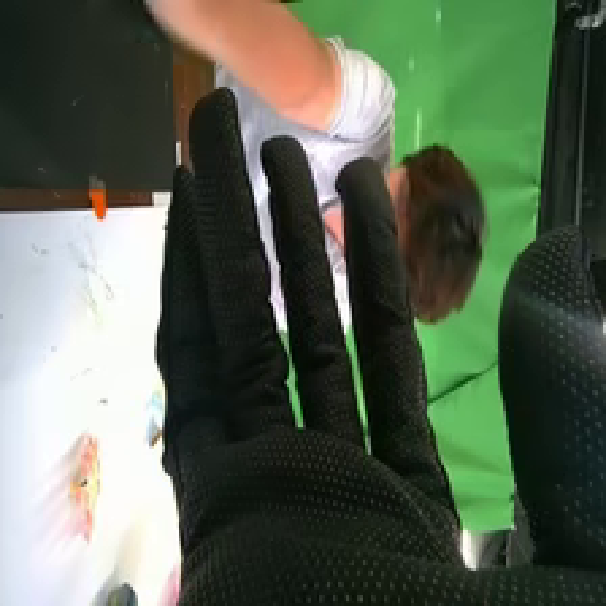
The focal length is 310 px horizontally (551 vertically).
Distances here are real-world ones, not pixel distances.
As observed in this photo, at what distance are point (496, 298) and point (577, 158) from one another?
1957mm

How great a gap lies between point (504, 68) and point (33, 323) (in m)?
1.75

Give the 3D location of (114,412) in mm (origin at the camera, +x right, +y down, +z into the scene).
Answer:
(-156, 51, 248)

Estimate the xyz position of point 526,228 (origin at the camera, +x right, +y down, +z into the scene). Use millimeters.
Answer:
(1104, -204, 1518)

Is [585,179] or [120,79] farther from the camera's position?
[585,179]

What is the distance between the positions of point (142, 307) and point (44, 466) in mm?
109

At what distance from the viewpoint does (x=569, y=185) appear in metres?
2.71

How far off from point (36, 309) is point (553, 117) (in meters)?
3.56

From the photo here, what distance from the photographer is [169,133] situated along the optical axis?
335 mm

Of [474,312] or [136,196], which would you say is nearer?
[136,196]

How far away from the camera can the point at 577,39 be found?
2.64 m

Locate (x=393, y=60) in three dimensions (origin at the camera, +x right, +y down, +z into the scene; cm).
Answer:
(41.2, -63.4, 142.7)

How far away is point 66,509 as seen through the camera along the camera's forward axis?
204mm

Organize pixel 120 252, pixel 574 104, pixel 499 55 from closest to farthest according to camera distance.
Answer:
pixel 120 252
pixel 499 55
pixel 574 104

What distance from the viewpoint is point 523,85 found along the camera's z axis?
1409 mm

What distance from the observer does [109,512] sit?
0.24 meters

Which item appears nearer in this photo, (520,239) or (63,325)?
(63,325)

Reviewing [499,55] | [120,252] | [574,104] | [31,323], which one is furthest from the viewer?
[574,104]

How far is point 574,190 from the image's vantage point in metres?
2.71

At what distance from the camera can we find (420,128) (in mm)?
1466

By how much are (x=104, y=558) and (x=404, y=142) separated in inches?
59.07

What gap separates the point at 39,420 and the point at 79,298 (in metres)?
0.05

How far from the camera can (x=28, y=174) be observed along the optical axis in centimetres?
17.9
